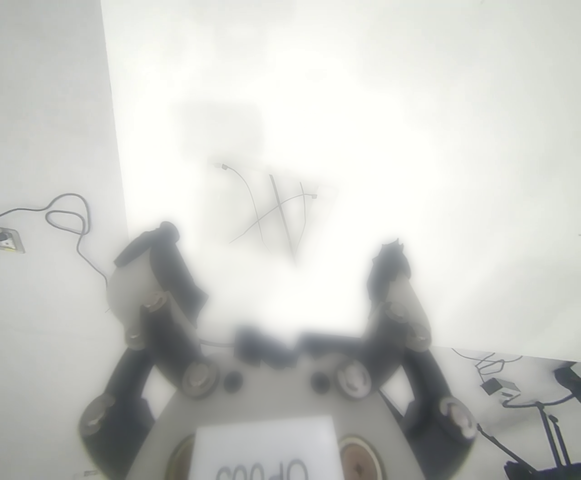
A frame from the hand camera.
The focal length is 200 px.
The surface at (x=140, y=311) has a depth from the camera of 75 mm.
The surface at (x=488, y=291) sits 261 mm from the camera.
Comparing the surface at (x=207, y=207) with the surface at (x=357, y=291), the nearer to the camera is the surface at (x=207, y=207).
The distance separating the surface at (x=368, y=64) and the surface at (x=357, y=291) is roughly 220 mm.
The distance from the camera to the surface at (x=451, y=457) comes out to 57 mm.
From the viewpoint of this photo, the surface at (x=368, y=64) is 150 mm away.
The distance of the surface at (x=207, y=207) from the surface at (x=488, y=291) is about 358 mm.
